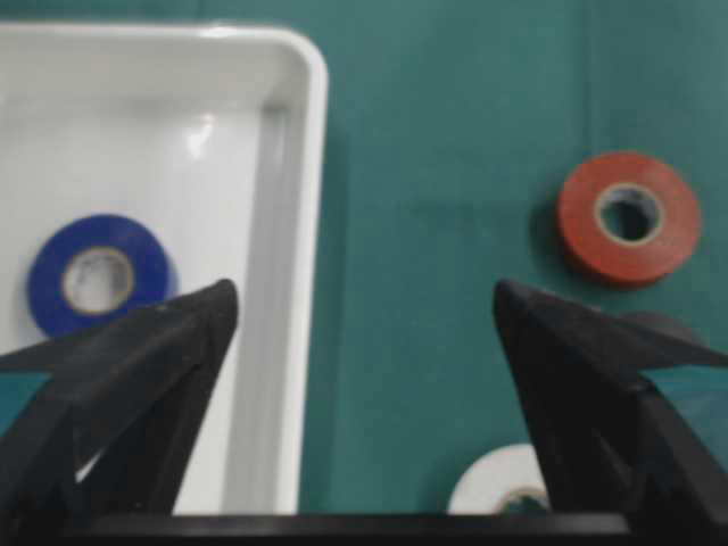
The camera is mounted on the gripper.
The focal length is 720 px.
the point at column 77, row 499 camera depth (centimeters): 9.3
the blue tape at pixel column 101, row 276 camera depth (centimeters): 39.5
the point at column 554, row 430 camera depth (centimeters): 13.4
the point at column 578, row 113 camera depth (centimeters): 43.3
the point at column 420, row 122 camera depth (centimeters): 43.4
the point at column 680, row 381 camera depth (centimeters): 9.8
